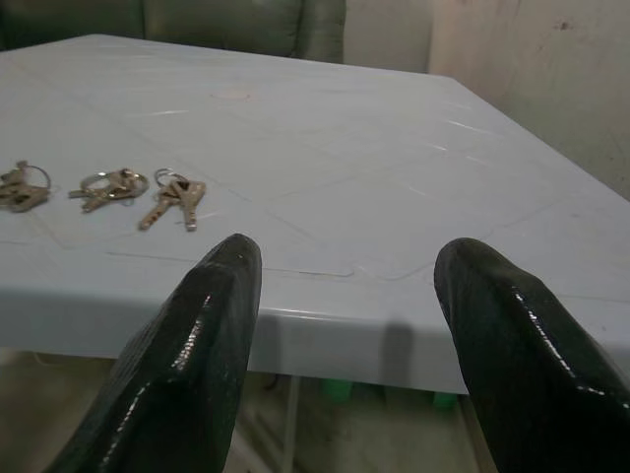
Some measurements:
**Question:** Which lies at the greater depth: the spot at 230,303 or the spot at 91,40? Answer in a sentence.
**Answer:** The spot at 91,40 is the farther one.

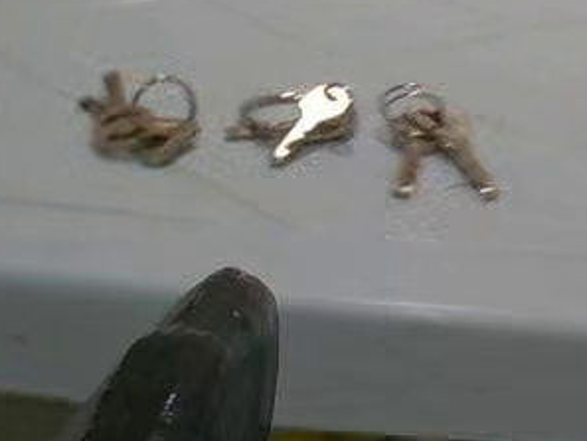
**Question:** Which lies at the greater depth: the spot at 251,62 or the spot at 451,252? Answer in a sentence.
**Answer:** The spot at 251,62 is the farther one.

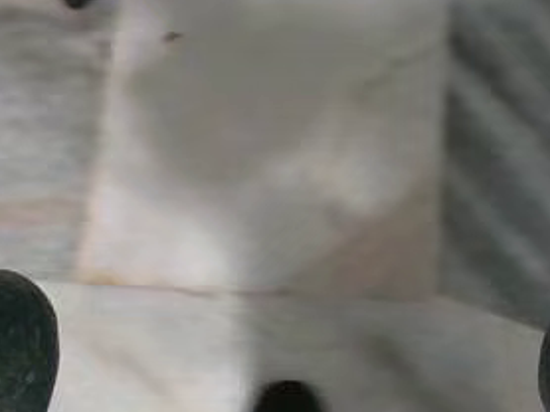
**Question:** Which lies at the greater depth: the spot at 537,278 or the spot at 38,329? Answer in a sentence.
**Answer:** The spot at 537,278 is the farther one.

